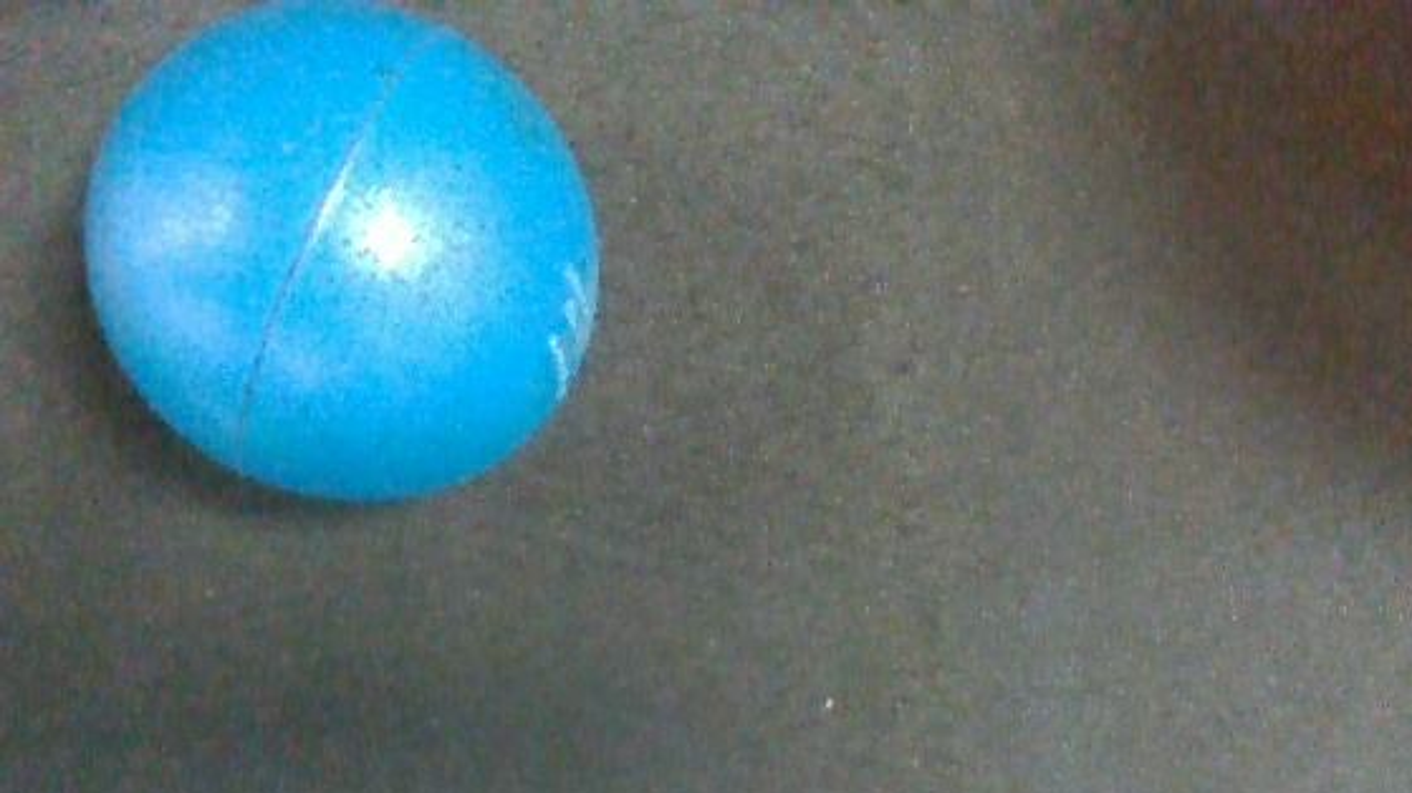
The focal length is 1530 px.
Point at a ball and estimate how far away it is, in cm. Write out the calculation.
Pixel: (339, 246)
Opposite edges: (84, 250), (599, 250)
Span in pixels = 599 - 84 = 515 px
Real span ≈ 6.0 cm
Depth = focal length · real span / span in pixels = 1530 · 6.0 / 515 = 17.8 cm
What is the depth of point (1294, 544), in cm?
23.1
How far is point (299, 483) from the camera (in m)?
0.193
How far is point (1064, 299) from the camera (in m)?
0.231
